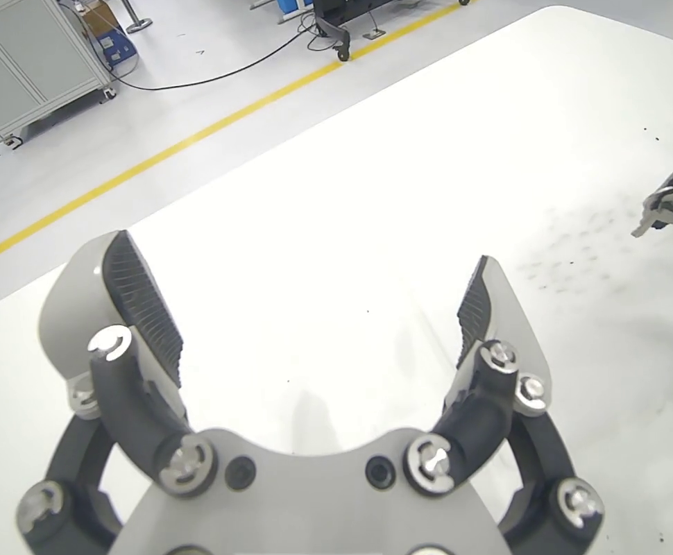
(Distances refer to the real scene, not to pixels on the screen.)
distance from the point at x=322, y=69 to the point at x=622, y=528 is roughly 226.0 centimetres
Judging by eye, the point at x=187, y=150 is 174.9 centimetres from the camera.
The photo places the point at x=622, y=528 at a depth of 19.4 centimetres.
Comparing the point at x=307, y=3 and the point at x=322, y=69, the more distant object is the point at x=307, y=3.
The Euclidean distance from the point at x=465, y=420 to the point at x=307, y=3 measures 340.6 centimetres.
